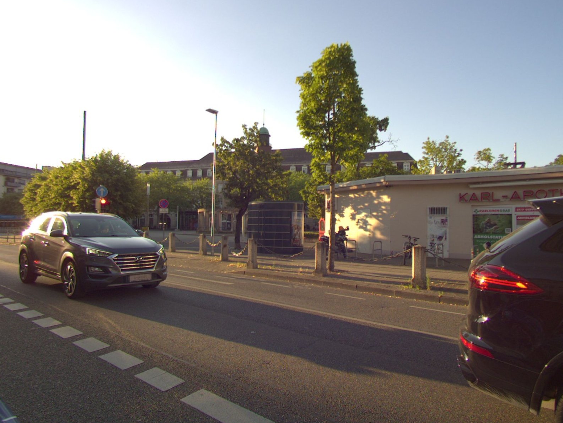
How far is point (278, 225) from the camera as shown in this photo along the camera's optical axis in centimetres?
1795

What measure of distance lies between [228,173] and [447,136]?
71.2 ft

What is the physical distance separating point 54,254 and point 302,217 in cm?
1283

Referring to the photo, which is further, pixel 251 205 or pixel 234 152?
pixel 234 152

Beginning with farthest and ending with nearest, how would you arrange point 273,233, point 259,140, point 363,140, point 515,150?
point 515,150
point 259,140
point 273,233
point 363,140

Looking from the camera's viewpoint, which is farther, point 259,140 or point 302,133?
point 259,140

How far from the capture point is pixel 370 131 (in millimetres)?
11792

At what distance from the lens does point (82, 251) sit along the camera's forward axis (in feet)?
20.9

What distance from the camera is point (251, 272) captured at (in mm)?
11787

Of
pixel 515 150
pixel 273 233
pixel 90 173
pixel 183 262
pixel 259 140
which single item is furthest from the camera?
pixel 515 150

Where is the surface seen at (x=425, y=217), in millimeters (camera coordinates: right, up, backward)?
(7163, -298, -18082)

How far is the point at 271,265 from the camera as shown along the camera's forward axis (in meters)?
13.4

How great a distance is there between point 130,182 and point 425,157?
2674 cm

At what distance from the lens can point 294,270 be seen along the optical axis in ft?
39.4

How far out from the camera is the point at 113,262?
655 centimetres

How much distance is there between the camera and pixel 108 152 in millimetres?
29018

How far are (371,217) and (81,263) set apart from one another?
16.0 m

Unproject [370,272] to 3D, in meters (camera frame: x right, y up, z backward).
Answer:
(2.85, -1.91, -11.58)

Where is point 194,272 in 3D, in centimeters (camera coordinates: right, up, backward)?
(-296, -201, -1199)

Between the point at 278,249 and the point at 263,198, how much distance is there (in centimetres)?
486

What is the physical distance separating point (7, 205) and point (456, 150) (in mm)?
75888

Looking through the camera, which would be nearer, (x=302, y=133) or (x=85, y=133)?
(x=302, y=133)

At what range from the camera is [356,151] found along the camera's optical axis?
1174 centimetres
